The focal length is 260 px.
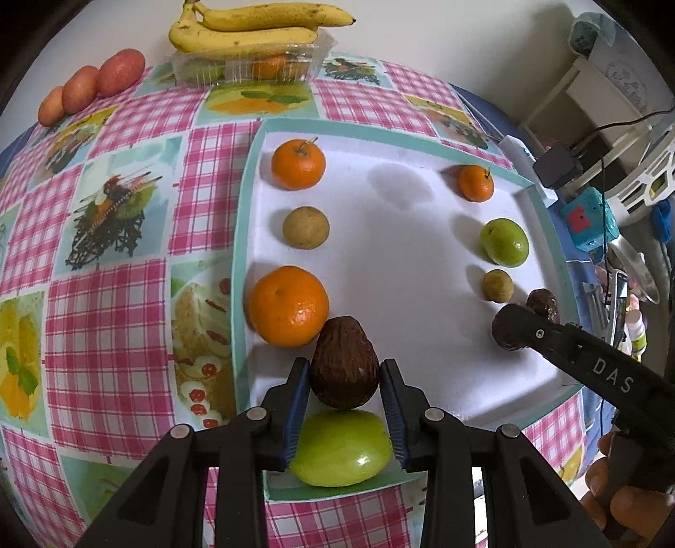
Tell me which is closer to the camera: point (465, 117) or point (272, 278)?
point (272, 278)

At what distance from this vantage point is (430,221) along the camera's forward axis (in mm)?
187

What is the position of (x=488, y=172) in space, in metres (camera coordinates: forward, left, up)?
(0.187, -0.133, 0.112)

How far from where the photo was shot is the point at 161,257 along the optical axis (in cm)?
13.4

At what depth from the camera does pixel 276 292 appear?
0.11 meters

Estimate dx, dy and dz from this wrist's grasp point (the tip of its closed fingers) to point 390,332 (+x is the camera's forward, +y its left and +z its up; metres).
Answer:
(0.022, -0.029, 0.013)

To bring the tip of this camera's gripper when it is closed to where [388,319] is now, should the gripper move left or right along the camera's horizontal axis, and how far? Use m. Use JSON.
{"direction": "right", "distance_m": 0.028}

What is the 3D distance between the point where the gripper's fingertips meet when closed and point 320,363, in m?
0.02

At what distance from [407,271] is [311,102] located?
19.2 centimetres

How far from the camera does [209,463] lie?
6.0cm

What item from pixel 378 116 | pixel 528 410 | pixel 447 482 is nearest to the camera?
pixel 447 482

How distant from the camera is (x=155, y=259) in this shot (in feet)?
0.43

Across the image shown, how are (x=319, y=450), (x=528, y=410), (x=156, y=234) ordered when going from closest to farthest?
(x=319, y=450), (x=156, y=234), (x=528, y=410)

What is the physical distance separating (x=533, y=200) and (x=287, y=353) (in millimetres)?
299

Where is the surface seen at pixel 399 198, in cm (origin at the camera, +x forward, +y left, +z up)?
(18.6, -4.4, 7.5)

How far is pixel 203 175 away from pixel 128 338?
12.5cm

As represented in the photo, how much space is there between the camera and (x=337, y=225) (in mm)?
165

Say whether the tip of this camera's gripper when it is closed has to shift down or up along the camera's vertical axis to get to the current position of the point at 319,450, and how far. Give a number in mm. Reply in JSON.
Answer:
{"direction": "down", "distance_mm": 31}

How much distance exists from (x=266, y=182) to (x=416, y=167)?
0.428 feet

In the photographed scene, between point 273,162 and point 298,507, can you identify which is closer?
point 298,507

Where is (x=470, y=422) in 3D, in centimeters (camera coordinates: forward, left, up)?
(15.0, -9.0, -8.8)

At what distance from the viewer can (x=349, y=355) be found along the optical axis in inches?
4.31

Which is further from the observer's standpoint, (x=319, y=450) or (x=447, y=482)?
(x=319, y=450)

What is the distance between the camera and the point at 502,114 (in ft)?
1.23

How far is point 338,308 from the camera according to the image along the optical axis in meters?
0.15

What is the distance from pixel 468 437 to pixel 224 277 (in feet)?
0.47

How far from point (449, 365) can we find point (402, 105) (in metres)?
0.29
